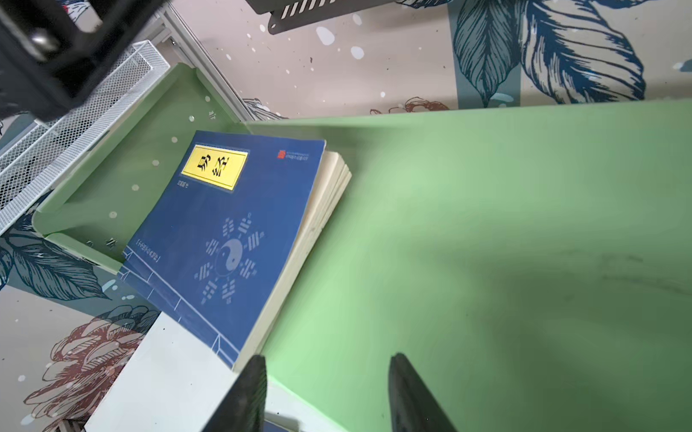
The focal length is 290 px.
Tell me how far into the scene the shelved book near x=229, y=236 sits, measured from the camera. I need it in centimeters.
Estimated at 19.3 cm.

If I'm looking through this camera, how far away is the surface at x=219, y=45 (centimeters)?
60.3 cm.

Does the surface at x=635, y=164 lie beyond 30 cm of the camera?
No.

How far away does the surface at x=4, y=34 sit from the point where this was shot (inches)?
Looks like 3.0 in.

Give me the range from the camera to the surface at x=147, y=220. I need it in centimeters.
Estimated at 25.4 cm.

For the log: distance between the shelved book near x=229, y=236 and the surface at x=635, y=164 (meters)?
Best guess: 0.225 m.

